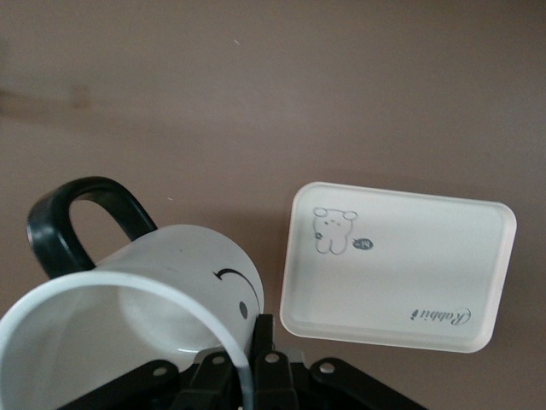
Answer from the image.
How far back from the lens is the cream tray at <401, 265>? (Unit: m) 0.462
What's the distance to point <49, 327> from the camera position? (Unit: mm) 135
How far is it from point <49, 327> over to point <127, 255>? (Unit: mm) 50
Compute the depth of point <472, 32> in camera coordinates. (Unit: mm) 418
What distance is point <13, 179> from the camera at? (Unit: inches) 17.4
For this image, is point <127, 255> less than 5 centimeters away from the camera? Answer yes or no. No.
